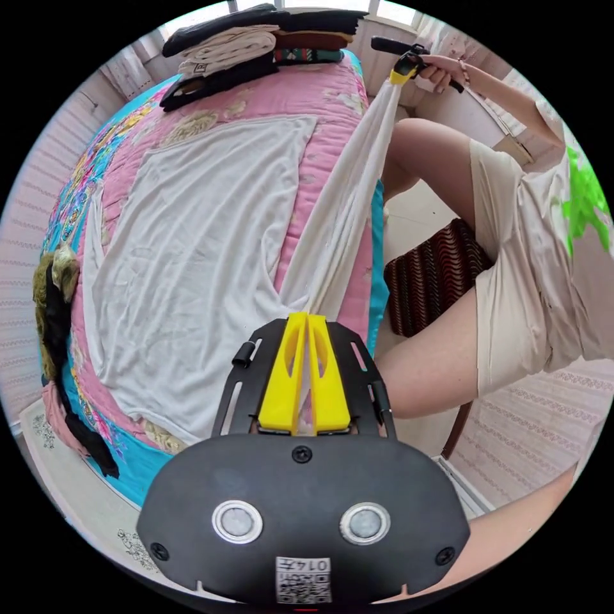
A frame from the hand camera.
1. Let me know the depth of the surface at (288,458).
4.5 cm
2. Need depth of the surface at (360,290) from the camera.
27.4 cm
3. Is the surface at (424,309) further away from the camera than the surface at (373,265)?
Yes
